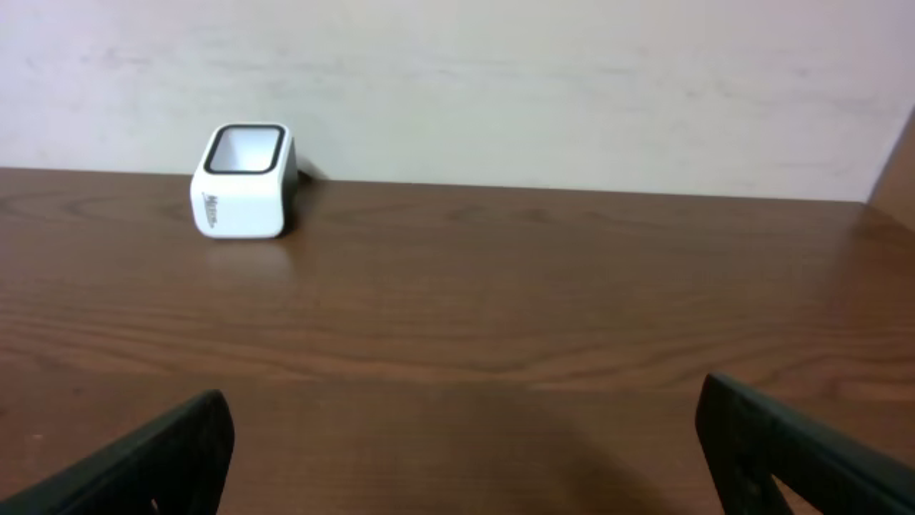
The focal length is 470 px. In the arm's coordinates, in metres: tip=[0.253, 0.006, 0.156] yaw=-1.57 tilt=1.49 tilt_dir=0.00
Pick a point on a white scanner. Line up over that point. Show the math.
White scanner: pixel (245, 182)
Going straight down, the gripper lands: below the picture
Offset right in the picture ≈ -0.204 m
Offset up in the picture ≈ 0.358 m
Picture right, in the arm's axes = (cos(yaw), sin(yaw)) = (cos(-1.57), sin(-1.57)) = (0.001, -1.000)
Picture up, in the arm's axes = (-sin(yaw), cos(yaw)) = (1.000, 0.001)
Move = offset right · picture right + offset up · picture up = -0.204 · (0.001, -1.000) + 0.358 · (1.000, 0.001) = (0.358, 0.204) m
New position = tip + move = (0.253, 0.006) + (0.358, 0.204) = (0.611, 0.210) m
Length of the move = √(0.358² + 0.204²) = 0.412 m
Lined up before moving (within 0.02 m)? 0.412 ≥ 0.02, so no
